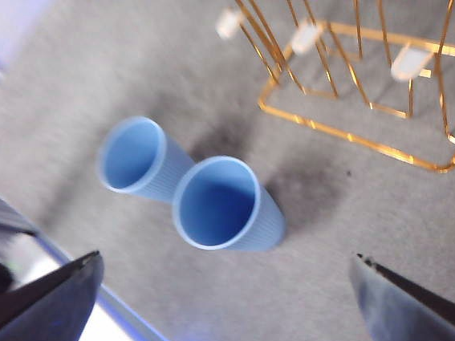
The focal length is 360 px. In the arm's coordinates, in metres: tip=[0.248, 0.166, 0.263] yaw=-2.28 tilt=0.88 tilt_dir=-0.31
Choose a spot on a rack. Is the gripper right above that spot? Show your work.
Rack: at (351, 137)
Going straight down, the gripper lands at: (342, 317)
Error right in the picture ≈ 0.031 m
Error up in the picture ≈ 0.178 m
Picture right, in the arm's axes = (cos(yaw), sin(yaw)) = (cos(-2.28), sin(-2.28)) = (-0.651, -0.759)
Picture up, in the arm's axes = (-sin(yaw), cos(yaw)) = (0.759, -0.651)
Move = error right * picture right + error up * picture up = 0.031 * (-0.651, -0.759) + 0.178 * (0.759, -0.651) = (0.115, -0.139) m
New position = tip + move = (0.248, 0.166) + (0.115, -0.139) = (0.363, 0.027) m
Distance to move = sqrt(0.115^2 + (-0.139)^2) = 0.180 m
Lined up (within 0.02 m)? 0.180 >= 0.02, so no
